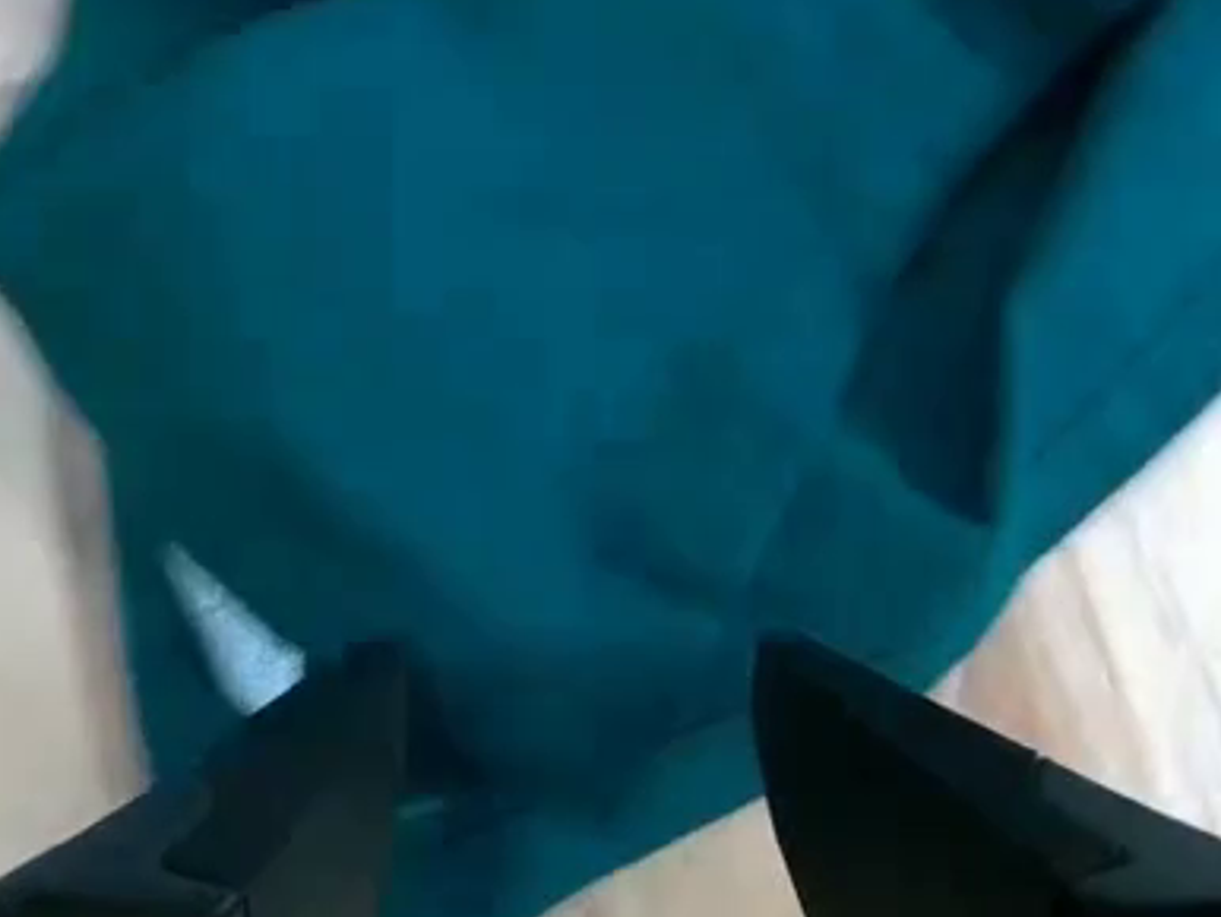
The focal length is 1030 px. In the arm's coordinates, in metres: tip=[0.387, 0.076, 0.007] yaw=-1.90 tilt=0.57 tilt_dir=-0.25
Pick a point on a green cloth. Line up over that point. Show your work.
Green cloth: pixel (624, 283)
Where the gripper would land: (587, 685)
Error right in the image ~ 0.005 m
Error up in the image ~ 0.051 m
Image right, in the arm's axes = (cos(yaw), sin(yaw)) = (cos(-1.90), sin(-1.90)) = (-0.323, -0.946)
Image up, in the arm's axes = (-sin(yaw), cos(yaw)) = (0.946, -0.323)
Move = error right * image right + error up * image up = 0.005 * (-0.323, -0.946) + 0.051 * (0.946, -0.323) = (0.047, -0.021) m
Target = tip + move = (0.387, 0.076) + (0.047, -0.021) = (0.434, 0.055) m
Length of the move = sqrt(0.047**2 + (-0.021)**2) = 0.051 m
Already lined up (within 0.02 m)? 0.051 >= 0.02, so no
